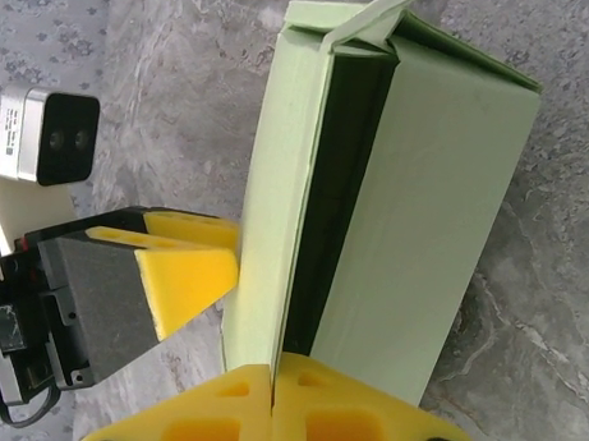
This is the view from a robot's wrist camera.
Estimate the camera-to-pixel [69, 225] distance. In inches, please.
8.7
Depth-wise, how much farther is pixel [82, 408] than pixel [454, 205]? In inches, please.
19.5
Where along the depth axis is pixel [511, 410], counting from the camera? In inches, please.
6.4
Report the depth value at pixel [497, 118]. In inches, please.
4.6
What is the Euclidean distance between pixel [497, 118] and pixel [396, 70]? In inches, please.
1.4
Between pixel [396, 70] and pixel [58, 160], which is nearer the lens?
pixel [396, 70]
